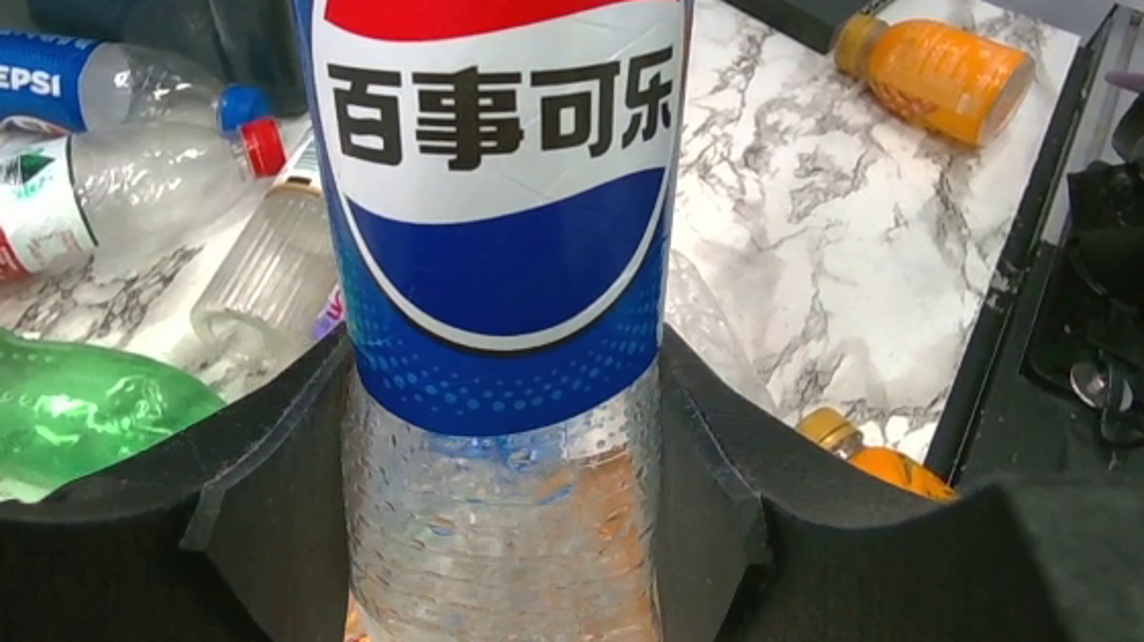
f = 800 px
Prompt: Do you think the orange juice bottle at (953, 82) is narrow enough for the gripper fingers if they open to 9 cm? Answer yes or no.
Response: yes

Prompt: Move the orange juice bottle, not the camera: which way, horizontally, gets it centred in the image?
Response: left

